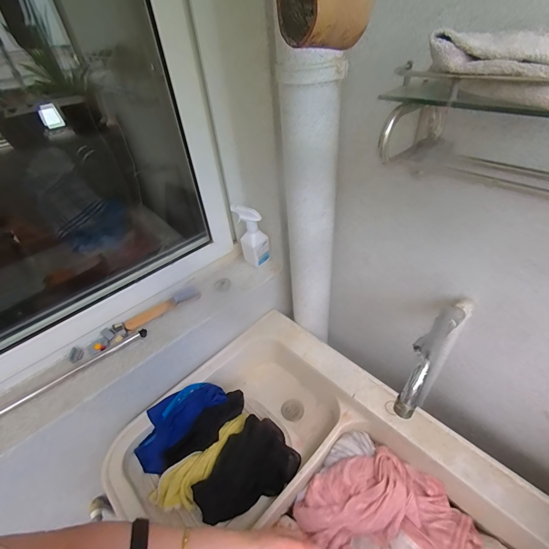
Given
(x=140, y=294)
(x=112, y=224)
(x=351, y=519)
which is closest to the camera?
(x=351, y=519)

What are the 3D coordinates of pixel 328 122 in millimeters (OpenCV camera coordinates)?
(94, -265, 529)

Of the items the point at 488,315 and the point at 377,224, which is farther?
the point at 377,224

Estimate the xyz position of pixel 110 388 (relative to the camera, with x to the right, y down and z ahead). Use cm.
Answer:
(-37.3, 25.8, 68.6)

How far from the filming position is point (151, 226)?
1629mm

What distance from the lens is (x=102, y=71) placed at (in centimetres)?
127.2

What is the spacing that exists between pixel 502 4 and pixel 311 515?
0.93 m

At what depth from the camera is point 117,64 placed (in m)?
1.00

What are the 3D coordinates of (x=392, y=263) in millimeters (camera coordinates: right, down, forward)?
(277, -25, 713)

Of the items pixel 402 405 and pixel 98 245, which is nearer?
pixel 402 405

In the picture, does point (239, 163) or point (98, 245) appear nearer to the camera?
point (239, 163)

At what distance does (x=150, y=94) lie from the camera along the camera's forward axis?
0.93m

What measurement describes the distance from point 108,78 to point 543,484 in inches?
77.80

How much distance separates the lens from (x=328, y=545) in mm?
611

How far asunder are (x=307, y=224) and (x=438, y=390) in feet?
1.78

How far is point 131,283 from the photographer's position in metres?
0.75

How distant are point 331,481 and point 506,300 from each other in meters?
0.53

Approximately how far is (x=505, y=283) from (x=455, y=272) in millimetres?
84

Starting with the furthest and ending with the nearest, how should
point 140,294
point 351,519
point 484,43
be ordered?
point 140,294 > point 351,519 > point 484,43

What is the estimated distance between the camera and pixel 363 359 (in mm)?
932

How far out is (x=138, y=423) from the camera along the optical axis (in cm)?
73.8

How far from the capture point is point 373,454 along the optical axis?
723 millimetres

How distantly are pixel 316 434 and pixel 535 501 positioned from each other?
0.44m
